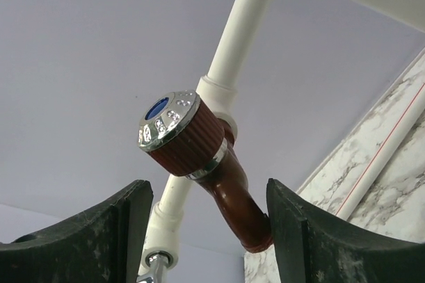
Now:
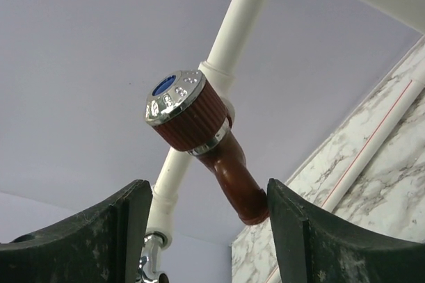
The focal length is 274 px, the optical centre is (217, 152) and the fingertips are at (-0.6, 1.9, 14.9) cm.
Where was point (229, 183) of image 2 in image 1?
[229, 207]
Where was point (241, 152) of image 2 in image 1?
[243, 174]
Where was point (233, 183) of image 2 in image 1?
[233, 207]
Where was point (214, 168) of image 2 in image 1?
[213, 192]
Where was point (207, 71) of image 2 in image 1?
[207, 86]
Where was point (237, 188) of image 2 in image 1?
[238, 213]
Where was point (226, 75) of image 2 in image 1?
[227, 89]
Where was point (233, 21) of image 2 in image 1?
[232, 35]
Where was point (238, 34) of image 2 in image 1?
[238, 47]
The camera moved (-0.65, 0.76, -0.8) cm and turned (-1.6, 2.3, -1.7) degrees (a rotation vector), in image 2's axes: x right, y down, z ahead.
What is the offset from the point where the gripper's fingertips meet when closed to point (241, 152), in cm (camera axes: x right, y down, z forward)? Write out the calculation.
Same point in image 1: (243, 174)
Lens distortion: small
Corrected for the turn = (243, 174) rotated by (1.6, -2.3, 1.7) degrees = (231, 167)
Disparity in y = 167 - 152 = 15 px
Pixels from centre = 167 - 152 = 15 px
Depth = (focal length × move down - pixels from centre × move ahead) / disparity = (274 × 0.76 - 15 × (-0.8)) / 15 = (208.24 - (-12)) / 15 = 220.24 / 15 = 14.7 cm
Right of the camera = (x - centre x) × depth / focal length = (241 - 217) × 14.7 / 274 = 1.3 cm
Down from the camera = (y - centre y) × depth / focal length = (152 - 152) × 14.7 / 274 = 0.0 cm
Offset = (right, down, depth) - fingertips = (1.3, 0.0, 14.7) - (-0.6, 1.9, 14.9) = (1.9, -1.9, -0.2) cm
Between the fingers? maybe
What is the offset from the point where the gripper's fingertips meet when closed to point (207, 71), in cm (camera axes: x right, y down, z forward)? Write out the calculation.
Same point in image 1: (207, 86)
Lens distortion: small
Corrected for the turn = (207, 86) rotated by (1.6, -2.3, 1.7) degrees = (198, 77)
Disparity in x = 198 - 207 = -9 px, too small to triangulate
Estimated depth ≈ 22.8 cm
Right of the camera = (x - centre x) × depth / focal length = (207 - 217) × 22.8 / 274 = -0.8 cm
Down from the camera = (y - centre y) × depth / focal length = (71 - 152) × 22.8 / 274 = -6.7 cm
Offset = (right, down, depth) - fingertips = (-0.8, -6.7, 22.8) - (-0.6, 1.9, 14.9) = (-0.2, -8.6, 7.9) cm
Between the fingers? no
